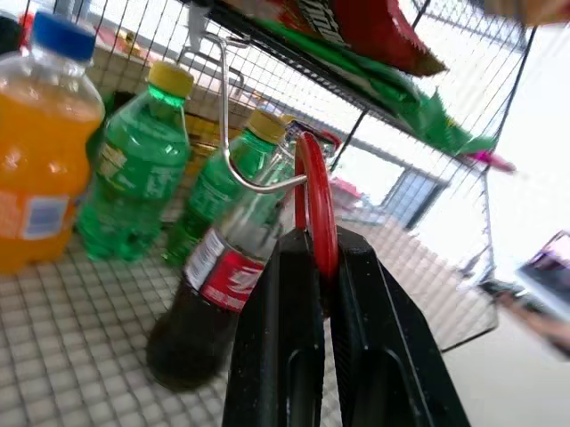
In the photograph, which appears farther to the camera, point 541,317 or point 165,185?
point 541,317

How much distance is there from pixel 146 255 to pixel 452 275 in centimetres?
65.5

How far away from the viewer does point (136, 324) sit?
0.251 metres

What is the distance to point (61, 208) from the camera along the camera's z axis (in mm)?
227

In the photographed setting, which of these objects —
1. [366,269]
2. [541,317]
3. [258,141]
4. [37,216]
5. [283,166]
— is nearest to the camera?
[366,269]

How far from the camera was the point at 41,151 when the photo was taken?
206mm

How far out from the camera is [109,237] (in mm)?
279

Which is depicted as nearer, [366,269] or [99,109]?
[366,269]

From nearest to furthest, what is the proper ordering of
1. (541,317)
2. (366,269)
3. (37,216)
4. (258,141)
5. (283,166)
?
(366,269) → (283,166) → (37,216) → (258,141) → (541,317)

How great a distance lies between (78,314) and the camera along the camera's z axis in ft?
0.770

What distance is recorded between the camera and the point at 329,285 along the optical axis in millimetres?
73

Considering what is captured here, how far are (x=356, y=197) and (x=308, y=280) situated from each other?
0.673m

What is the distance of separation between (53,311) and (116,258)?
2.78 inches

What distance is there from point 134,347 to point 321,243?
8.28 inches

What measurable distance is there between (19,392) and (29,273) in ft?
0.293

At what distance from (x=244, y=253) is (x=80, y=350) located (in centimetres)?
12.5

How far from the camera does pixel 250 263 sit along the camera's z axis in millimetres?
189

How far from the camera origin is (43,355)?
7.94 inches

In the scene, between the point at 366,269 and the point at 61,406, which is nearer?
the point at 366,269

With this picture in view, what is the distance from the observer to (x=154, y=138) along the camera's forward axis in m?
0.244

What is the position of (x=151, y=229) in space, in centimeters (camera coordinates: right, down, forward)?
(-10.9, 1.2, 28.9)

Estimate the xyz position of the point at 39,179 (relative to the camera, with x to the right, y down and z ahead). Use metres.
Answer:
(-0.148, -0.021, 0.210)

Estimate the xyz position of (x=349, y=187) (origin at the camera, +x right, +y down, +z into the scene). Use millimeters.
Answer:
(125, -52, 691)
